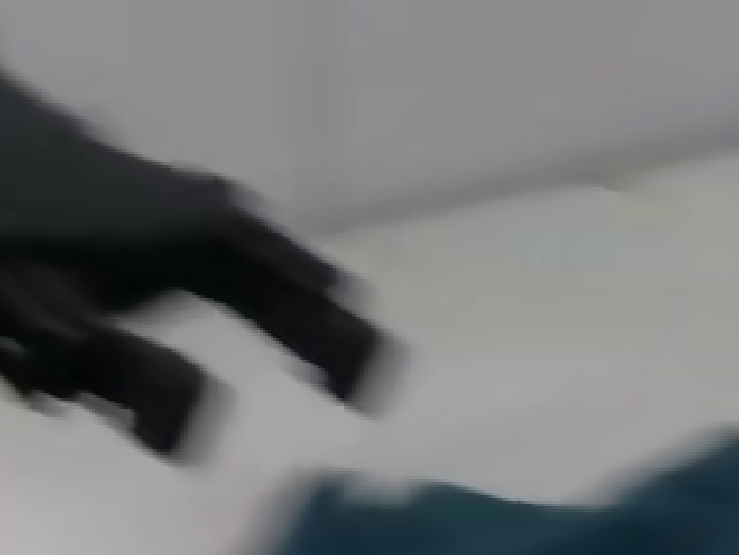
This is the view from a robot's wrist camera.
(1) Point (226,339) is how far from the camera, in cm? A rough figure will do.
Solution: 73 cm
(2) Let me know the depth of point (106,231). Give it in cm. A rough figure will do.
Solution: 44 cm
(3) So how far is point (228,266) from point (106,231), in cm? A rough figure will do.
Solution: 4 cm
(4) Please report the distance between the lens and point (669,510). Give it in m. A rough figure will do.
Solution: 0.54 m
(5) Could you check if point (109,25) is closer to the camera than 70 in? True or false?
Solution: True
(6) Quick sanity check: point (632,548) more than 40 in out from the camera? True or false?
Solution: False
